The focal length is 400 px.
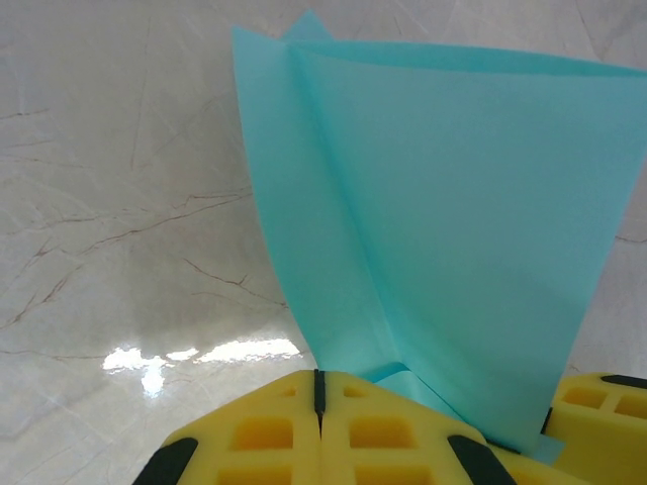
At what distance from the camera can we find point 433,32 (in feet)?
0.354

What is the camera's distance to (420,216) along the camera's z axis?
97 millimetres

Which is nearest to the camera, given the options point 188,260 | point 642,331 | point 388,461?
point 388,461

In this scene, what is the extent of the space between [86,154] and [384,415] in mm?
89

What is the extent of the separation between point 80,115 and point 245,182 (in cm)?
4.1

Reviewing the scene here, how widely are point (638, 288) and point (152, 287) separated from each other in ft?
0.565

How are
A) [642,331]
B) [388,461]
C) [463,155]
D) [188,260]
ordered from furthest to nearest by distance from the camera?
1. [642,331]
2. [188,260]
3. [463,155]
4. [388,461]

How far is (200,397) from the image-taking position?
0.387ft

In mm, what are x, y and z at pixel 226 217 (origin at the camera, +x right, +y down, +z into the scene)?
(-24, -7, 107)

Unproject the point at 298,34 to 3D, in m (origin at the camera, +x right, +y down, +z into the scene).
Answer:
(-0.005, -0.053, 0.100)

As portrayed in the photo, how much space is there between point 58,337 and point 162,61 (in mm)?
76

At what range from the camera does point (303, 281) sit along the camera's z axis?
0.116 m

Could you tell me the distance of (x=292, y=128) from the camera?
4.12 inches

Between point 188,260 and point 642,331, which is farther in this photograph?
point 642,331

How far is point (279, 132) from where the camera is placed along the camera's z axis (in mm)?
104

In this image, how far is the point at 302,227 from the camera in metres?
0.112

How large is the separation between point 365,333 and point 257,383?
0.036 meters

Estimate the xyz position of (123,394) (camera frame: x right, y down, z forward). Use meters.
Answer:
(-0.055, 0.043, 0.112)

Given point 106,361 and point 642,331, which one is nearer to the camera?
point 106,361

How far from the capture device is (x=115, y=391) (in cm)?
11.1

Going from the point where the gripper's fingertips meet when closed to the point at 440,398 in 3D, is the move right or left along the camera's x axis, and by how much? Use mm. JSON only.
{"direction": "right", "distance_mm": 37}

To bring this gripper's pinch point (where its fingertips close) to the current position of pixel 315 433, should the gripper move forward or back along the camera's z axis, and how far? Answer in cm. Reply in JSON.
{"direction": "back", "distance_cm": 2.9}

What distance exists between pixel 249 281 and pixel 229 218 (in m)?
0.019

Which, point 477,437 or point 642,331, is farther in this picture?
point 642,331

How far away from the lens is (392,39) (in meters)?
0.106

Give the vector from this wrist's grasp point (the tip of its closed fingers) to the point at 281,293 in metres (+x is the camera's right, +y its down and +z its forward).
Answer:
(-0.011, -0.021, 0.023)

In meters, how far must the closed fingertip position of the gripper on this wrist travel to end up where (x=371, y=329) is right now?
0.036
